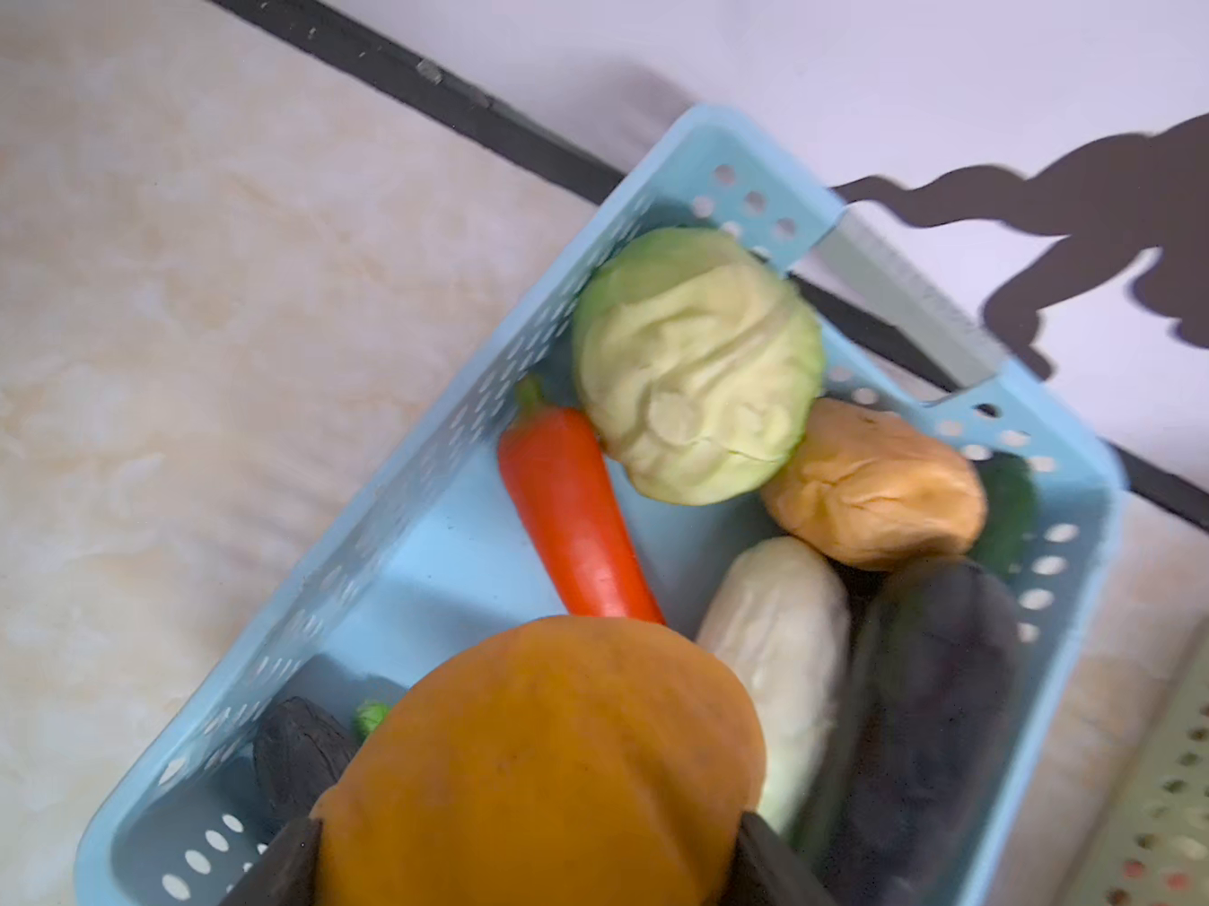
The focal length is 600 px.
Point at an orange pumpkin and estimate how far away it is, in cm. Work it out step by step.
Position in the image: (539, 728)
Edges: (321, 841), (731, 857)
Span in the image = √((731 - 321)² + (857 - 841)²) = 410 px
Physical span ≈ 5.5 cm
Depth = focal length × physical span / span in the image = 600 × 5.5 / 410 = 8.0 cm
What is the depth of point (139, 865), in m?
0.145
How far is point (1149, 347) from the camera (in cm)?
31.1
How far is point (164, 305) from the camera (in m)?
0.244
